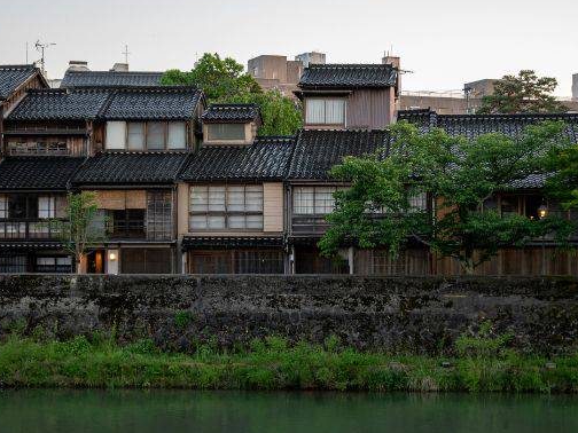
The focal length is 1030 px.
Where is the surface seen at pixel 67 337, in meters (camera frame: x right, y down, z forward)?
(-6.85, 3.73, 31.79)

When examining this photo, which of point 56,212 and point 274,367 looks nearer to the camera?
point 274,367

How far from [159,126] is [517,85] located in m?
31.1

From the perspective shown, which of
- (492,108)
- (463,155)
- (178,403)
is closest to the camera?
(178,403)

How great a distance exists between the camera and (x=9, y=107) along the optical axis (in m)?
45.2

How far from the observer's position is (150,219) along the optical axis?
4177 centimetres

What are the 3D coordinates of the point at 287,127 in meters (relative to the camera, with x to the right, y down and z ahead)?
(-0.10, -4.87, 56.60)

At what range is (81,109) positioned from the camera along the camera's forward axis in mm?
44817

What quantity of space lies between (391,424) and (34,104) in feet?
85.3

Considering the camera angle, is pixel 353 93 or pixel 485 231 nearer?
pixel 485 231

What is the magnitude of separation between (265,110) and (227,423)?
102ft

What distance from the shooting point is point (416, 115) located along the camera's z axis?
44.8m

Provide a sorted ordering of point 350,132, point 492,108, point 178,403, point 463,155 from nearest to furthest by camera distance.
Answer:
point 178,403 → point 463,155 → point 350,132 → point 492,108

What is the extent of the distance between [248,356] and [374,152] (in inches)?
557

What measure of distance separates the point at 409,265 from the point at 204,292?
10.6m

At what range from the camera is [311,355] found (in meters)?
30.1

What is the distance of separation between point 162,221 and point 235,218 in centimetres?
298

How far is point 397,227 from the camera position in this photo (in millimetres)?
33836

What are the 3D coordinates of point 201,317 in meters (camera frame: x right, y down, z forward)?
(-2.69, 3.11, 31.59)

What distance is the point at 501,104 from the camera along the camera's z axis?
220 feet

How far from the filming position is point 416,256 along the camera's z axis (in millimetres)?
39479

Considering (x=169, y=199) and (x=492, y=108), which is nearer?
(x=169, y=199)

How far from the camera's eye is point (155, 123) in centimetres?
4446
